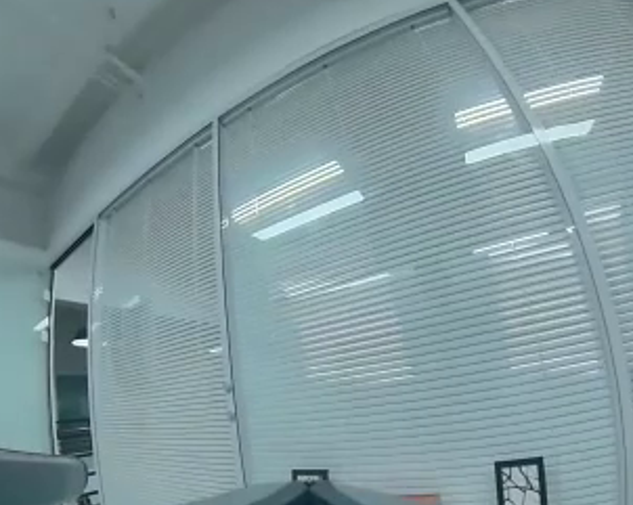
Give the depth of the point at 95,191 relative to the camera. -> The camera is 197.9 centimeters from the point at 95,191.
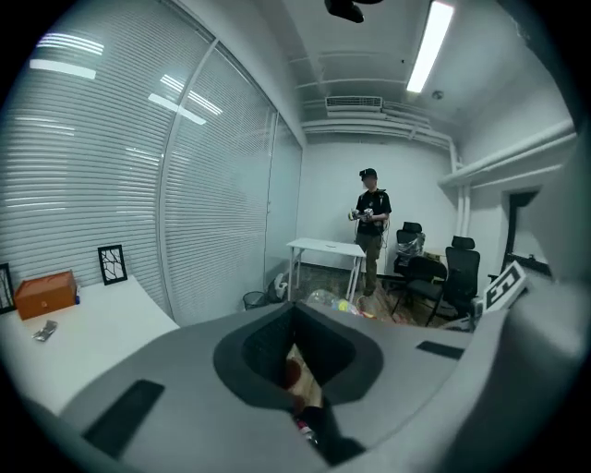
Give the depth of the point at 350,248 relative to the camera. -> The camera is 146.9 centimeters from the point at 350,248.
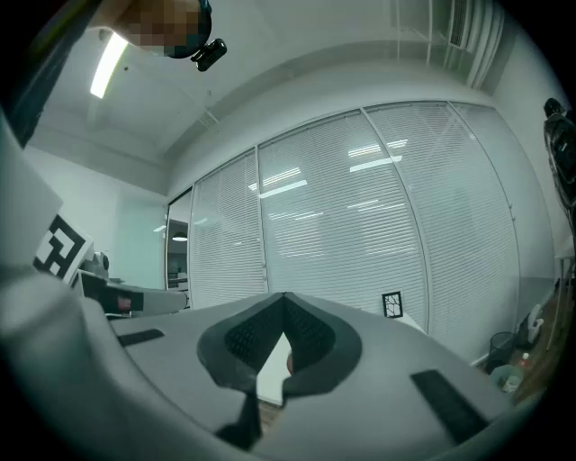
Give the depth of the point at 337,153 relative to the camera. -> The camera is 95.1 centimeters from the point at 337,153.
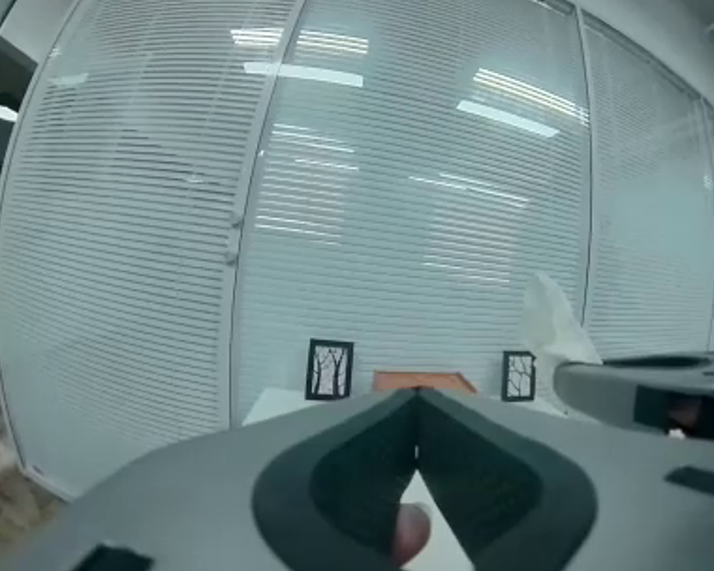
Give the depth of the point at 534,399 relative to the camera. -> The camera is 73.3 centimeters from the point at 534,399.
